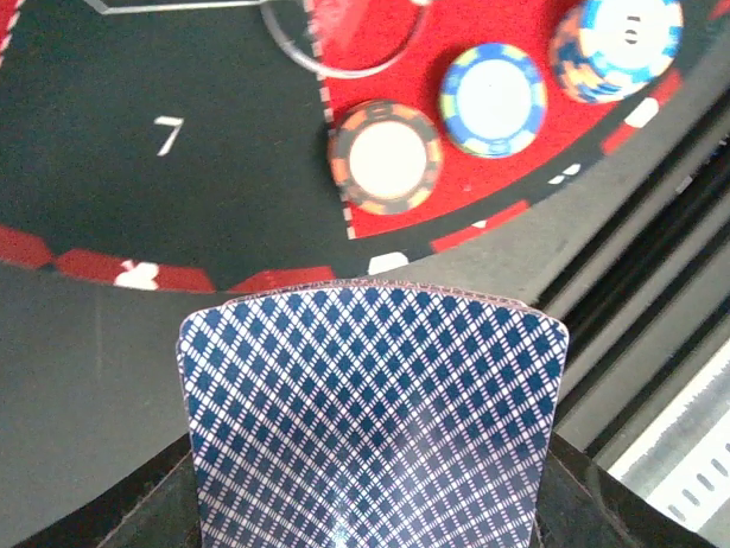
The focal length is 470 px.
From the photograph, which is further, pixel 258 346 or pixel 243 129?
pixel 243 129

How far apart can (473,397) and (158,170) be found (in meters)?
0.144

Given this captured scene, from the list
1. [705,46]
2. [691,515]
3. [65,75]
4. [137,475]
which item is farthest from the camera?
[691,515]

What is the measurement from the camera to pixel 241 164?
0.174 m

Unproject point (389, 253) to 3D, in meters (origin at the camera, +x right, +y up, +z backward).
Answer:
(0.010, 0.008, -0.190)

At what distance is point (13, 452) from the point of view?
181 millimetres

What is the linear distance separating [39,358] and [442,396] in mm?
169

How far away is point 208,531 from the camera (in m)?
0.077

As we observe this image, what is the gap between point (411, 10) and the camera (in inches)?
6.76

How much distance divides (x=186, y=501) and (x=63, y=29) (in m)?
0.165

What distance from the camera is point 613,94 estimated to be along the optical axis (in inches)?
7.06

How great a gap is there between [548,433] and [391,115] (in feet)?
0.410

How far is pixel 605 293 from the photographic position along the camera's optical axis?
0.212 meters

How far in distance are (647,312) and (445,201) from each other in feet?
0.379

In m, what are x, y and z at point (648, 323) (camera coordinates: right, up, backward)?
(0.136, -0.024, -0.218)

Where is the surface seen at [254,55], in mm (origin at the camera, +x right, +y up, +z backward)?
(-40, 79, -168)

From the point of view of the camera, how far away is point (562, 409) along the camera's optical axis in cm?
22.0

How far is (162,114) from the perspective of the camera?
167mm

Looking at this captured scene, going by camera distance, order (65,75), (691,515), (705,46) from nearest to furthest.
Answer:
(65,75)
(705,46)
(691,515)

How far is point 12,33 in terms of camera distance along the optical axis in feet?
0.510

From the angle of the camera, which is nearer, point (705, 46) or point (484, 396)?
point (484, 396)

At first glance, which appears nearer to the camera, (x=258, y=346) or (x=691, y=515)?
(x=258, y=346)

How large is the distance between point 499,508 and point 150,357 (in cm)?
15.0
